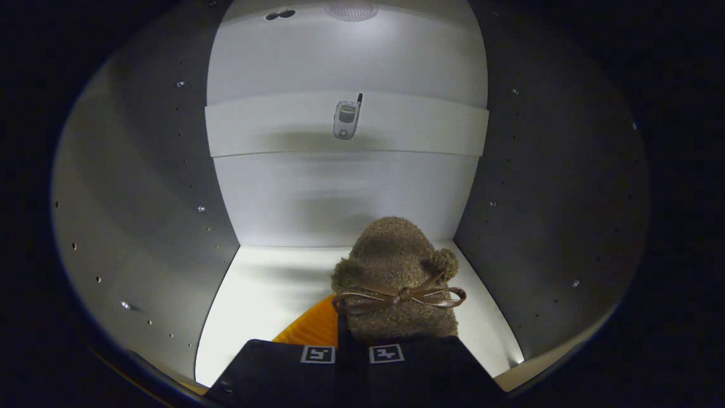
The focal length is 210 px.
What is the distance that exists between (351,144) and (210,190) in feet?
0.58

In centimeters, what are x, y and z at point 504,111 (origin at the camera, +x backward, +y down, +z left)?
(-17.0, -11.9, -16.2)

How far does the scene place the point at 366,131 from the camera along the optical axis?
8.00 inches

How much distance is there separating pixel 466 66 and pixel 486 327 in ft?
1.12

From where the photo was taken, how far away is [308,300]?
0.20m

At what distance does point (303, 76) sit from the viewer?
0.534 ft

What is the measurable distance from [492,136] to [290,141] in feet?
0.77

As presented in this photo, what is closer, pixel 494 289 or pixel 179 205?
pixel 179 205

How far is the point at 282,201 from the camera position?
0.24m

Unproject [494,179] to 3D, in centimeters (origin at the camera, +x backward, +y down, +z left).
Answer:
(-21.1, -3.3, -15.9)

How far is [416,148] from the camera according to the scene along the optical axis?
0.22m

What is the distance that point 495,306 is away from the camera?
0.18 m

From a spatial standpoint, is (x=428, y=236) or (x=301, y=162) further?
(x=428, y=236)

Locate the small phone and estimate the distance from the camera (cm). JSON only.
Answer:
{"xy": [346, 120], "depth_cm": 19.4}

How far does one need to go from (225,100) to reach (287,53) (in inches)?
3.44

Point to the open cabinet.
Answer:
[134,209]

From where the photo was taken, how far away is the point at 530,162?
0.15 m

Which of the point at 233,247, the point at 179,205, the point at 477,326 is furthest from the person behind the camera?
the point at 233,247

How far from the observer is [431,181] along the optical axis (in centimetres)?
24.4
